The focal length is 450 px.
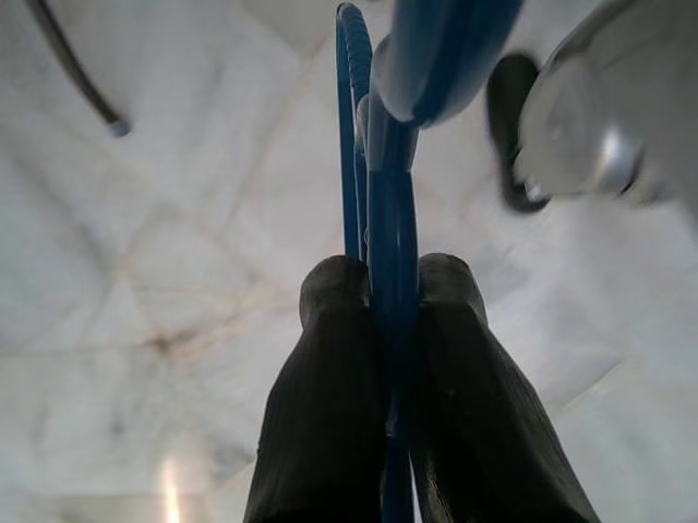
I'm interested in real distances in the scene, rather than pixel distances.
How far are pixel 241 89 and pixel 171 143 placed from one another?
12.7cm

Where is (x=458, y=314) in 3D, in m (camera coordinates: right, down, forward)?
(0.017, 0.009, 0.071)

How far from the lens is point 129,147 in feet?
2.043

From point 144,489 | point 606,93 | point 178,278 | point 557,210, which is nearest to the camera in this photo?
point 606,93

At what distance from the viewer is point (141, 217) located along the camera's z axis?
65.6 cm

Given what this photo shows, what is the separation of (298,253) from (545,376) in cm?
39.0

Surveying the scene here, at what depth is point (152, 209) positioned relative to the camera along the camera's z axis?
2.123 ft

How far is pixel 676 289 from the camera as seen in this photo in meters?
0.554

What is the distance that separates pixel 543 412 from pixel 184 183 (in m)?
0.631

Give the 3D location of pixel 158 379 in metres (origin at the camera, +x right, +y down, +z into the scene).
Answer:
(-0.324, 0.202, 0.745)

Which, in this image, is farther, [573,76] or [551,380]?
[551,380]

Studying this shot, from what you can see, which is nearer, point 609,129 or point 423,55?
point 423,55

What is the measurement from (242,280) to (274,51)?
0.314 metres

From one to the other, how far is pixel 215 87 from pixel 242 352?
38.5 cm

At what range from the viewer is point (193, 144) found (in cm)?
60.3

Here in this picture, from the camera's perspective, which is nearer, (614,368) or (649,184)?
(649,184)

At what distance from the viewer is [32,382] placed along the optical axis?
2.718 ft

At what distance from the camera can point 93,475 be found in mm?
857

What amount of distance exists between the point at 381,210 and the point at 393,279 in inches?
0.47

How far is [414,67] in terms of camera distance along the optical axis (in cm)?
6.8

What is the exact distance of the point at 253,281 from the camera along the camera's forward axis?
0.649 metres

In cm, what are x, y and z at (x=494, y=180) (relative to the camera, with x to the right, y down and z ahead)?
(18.0, -10.0, 55.0)

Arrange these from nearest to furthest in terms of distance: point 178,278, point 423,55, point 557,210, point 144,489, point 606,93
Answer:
point 423,55 → point 606,93 → point 557,210 → point 178,278 → point 144,489
